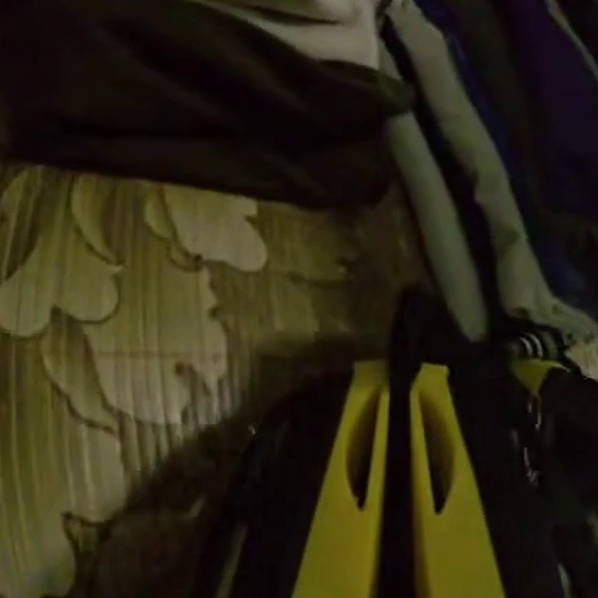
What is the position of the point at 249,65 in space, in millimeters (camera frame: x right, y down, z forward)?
(-26, -100, 166)

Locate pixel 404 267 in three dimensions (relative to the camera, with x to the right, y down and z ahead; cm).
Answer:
(7.2, -2.4, 27.9)

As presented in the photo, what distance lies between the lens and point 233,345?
16.8cm

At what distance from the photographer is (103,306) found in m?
0.141

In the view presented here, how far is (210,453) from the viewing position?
0.463ft

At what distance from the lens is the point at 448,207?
0.292 meters

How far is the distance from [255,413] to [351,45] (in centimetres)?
18.5

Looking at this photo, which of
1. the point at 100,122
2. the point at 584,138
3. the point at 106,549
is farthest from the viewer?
the point at 584,138

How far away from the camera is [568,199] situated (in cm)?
22.9

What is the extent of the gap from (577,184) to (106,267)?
10.52 inches

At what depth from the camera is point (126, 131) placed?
15.4 centimetres

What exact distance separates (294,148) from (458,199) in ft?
0.482

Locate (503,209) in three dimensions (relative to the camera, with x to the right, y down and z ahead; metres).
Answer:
(0.136, -0.067, 0.257)

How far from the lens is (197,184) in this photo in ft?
0.609

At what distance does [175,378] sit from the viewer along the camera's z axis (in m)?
0.146

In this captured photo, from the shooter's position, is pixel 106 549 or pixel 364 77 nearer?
pixel 106 549

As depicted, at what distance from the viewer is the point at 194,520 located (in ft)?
0.414

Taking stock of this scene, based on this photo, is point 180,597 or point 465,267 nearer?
point 180,597

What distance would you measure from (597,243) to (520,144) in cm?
9.0

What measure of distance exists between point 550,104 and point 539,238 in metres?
0.101

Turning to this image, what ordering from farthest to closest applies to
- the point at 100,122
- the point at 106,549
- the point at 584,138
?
the point at 584,138 > the point at 100,122 > the point at 106,549

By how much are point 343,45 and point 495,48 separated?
18.4 cm

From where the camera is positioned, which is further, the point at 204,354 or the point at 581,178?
the point at 581,178
